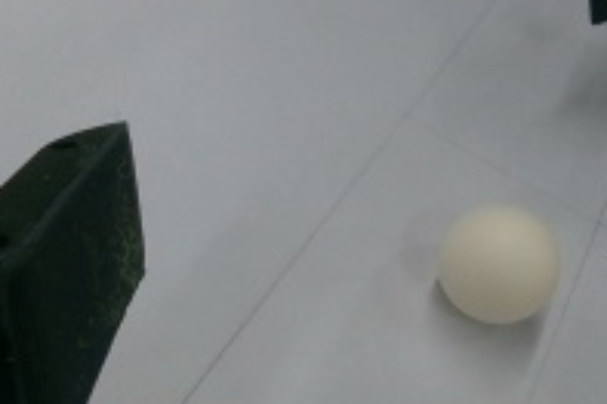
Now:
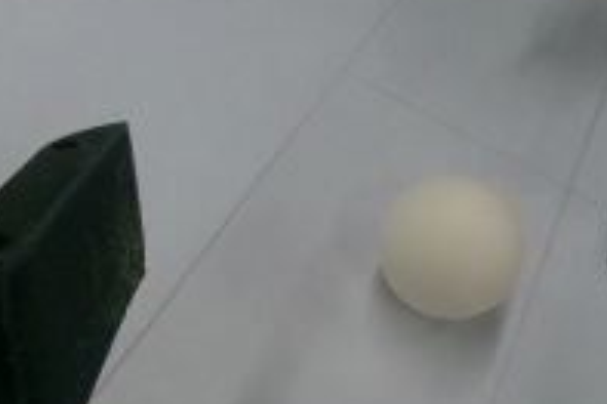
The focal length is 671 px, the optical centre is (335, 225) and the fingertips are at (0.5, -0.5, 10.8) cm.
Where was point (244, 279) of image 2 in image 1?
[322, 287]
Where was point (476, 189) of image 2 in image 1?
[519, 215]
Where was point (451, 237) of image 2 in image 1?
[499, 252]
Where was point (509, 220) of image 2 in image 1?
[548, 242]
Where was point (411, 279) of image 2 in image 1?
[463, 286]
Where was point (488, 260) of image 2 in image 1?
[530, 272]
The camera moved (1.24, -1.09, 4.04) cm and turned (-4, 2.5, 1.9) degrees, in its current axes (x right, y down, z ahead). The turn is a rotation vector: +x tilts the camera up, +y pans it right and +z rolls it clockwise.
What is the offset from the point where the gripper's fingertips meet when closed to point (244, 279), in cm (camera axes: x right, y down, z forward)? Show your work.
Match in image 1: (322, 287)
Lens distortion: small
Without the rotation = (322, 287) rotated by (4, -2.5, -1.9) degrees = (294, 241)
Parallax in x = 294 - 244 = 50 px
Pixels from centre = 294 - 335 = -41 px
Depth = (focal length × move right - pixels from centre × move ahead) / parallax = (671 × 1.24 - (-41) × 4.04) / 50 = (832.04 - (-165.64)) / 50 = 997.68 / 50 = 20.0 cm
Right of the camera = (x - centre x) × depth / focal length = (244 - 335) × 20.0 / 671 = -2.7 cm
Down from the camera = (y - centre y) × depth / focal length = (279 - 225) × 20.0 / 671 = 1.6 cm
Offset = (right, down, depth) - fingertips = (-2.7, 1.6, 20.0) - (0.5, -0.5, 10.8) = (-3.2, 2.1, 9.2) cm
Is that point where the fingertips would close? no
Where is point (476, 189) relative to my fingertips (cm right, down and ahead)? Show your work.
Match in image 1: (519, 215)
Lens distortion: small
Without the rotation = (519, 215) rotated by (4, -2.5, -1.9) degrees = (487, 163)
Parallax in y = 163 - 189 = -26 px
Pixels from centre = 163 - 225 = -62 px
Depth = (focal length × move down - pixels from centre × move ahead) / parallax = (671 × (-1.09) - (-62) × 4.04) / (-26) = (-731.39 - (-250.48)) / (-26) = -480.91 / (-26) = 18.5 cm
Right of the camera = (x - centre x) × depth / focal length = (476 - 335) × 18.5 / 671 = 3.9 cm
Down from the camera = (y - centre y) × depth / focal length = (189 - 225) × 18.5 / 671 = -1.0 cm
Offset = (right, down, depth) - fingertips = (3.9, -1.0, 18.5) - (0.5, -0.5, 10.8) = (3.4, -0.5, 7.7) cm
Is that point where the fingertips would close? no
